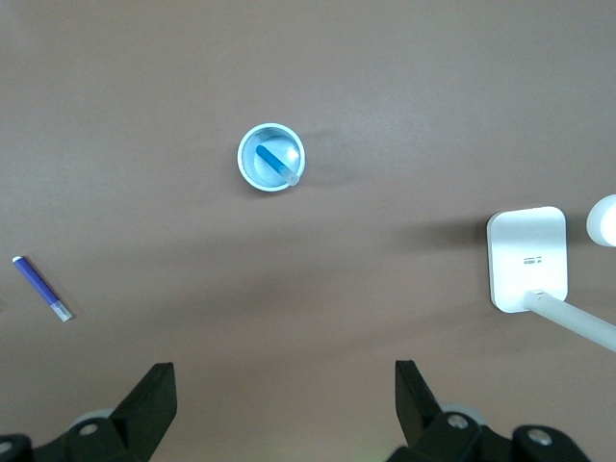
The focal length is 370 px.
- In this image, which is closer: the surface at (340, 104) or the surface at (39, 428)?
- Looks like the surface at (340, 104).
- Give me the range from the camera to the surface at (42, 277). Use inches.
- About 24.7in from the camera.
- Depth estimate for the surface at (420, 24), please. Use inches.
- It's about 21.9in away.
- Please tell me the depth of the surface at (581, 148) as seen from the camera. Use inches.
- Close to 22.8in.
- How far is the surface at (62, 252) from where the picture was taken, in inches?
- I'd estimate 24.4in.
